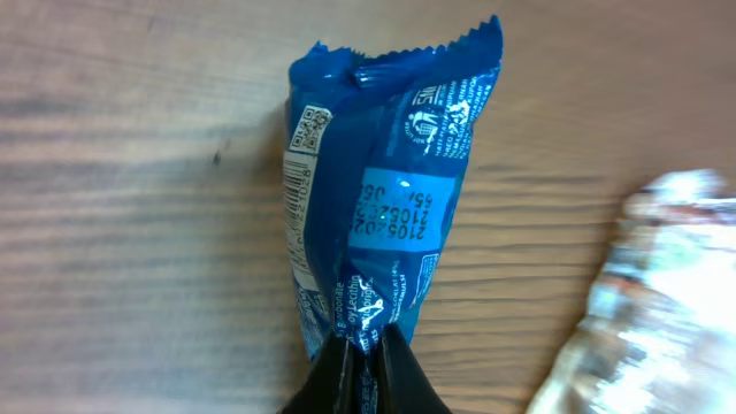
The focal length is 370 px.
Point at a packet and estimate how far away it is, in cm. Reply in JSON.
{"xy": [384, 109], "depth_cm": 8.4}
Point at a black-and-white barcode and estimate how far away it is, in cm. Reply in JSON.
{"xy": [315, 119], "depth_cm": 9.7}
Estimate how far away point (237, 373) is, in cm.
16.8
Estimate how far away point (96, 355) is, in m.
0.154
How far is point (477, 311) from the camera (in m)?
0.193
